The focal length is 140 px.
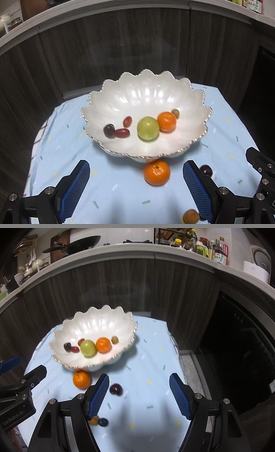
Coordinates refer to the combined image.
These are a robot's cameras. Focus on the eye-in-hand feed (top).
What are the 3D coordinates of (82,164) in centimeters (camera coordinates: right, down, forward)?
(-4.2, 3.9, 9.7)

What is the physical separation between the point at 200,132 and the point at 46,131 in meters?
0.40

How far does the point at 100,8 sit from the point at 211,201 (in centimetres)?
56.6

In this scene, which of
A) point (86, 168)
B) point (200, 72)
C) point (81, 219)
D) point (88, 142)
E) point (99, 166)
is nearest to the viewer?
point (86, 168)

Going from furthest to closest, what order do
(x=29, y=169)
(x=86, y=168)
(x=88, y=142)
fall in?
(x=29, y=169) → (x=88, y=142) → (x=86, y=168)

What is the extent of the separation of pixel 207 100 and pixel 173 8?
36.1 centimetres

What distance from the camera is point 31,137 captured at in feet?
2.51

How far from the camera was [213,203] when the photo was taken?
0.06m

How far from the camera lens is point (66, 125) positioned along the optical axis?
14.31 inches

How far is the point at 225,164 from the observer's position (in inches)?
9.46

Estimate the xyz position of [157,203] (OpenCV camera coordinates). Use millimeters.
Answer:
(35, 156, 207)

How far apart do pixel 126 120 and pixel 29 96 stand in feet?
1.95

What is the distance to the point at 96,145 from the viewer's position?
30.6 cm

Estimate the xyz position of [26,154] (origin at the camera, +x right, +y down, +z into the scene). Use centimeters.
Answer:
(-71.7, 25.5, 67.1)

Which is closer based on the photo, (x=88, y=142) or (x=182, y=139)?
(x=182, y=139)

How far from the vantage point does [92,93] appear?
34.8 centimetres

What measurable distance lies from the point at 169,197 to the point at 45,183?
25.8cm

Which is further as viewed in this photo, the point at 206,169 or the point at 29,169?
the point at 29,169

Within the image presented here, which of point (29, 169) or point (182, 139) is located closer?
point (182, 139)

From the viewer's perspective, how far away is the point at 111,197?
0.719 feet

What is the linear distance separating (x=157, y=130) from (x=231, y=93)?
687 mm

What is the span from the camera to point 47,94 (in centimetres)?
59.2

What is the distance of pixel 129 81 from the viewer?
0.41 m
